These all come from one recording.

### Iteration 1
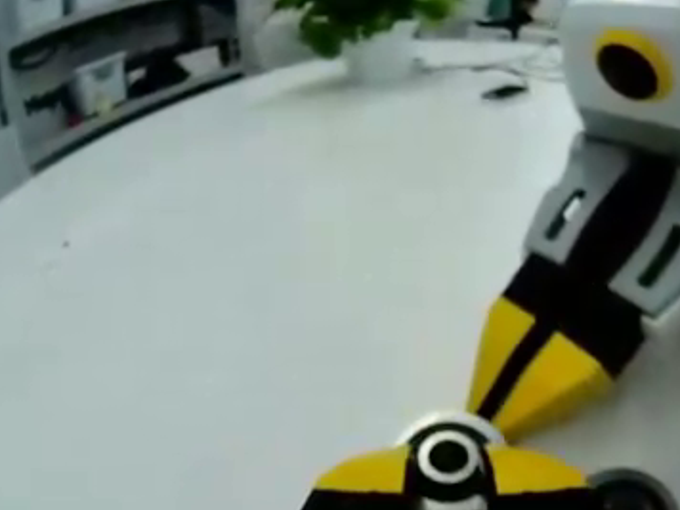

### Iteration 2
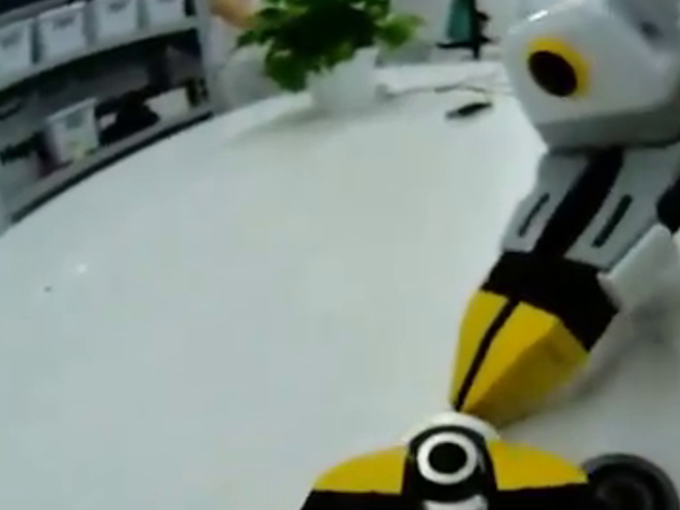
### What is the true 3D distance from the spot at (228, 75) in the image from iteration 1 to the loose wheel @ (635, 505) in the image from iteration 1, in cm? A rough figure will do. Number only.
288

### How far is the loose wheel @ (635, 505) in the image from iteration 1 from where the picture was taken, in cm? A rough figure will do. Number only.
8

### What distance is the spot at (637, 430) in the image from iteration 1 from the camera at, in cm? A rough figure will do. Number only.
12

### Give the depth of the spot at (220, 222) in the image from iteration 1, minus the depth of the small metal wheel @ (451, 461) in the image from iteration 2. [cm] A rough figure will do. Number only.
21

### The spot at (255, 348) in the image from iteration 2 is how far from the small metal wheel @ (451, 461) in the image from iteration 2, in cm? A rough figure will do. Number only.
13

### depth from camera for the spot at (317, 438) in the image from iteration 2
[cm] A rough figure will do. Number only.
16

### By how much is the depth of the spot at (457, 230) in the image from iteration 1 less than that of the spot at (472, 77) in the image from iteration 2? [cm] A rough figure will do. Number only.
81

